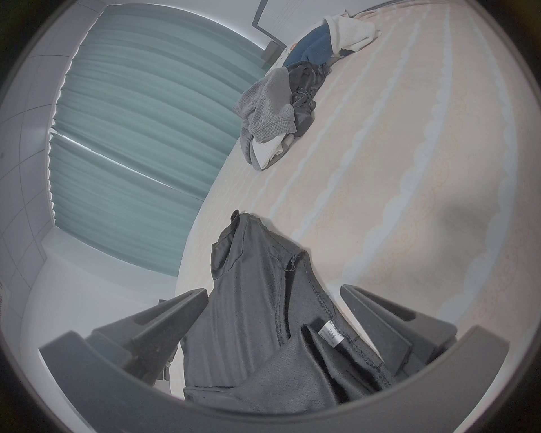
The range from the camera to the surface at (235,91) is 112.5 cm.
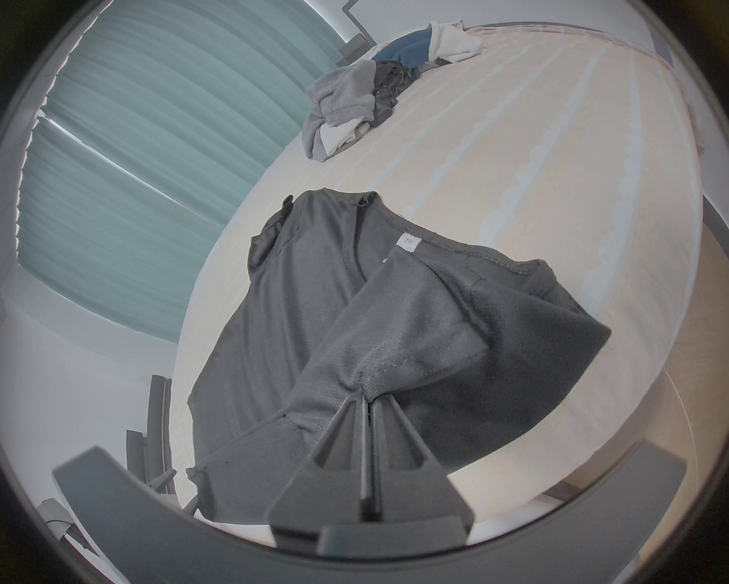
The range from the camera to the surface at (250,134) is 103.2 cm.
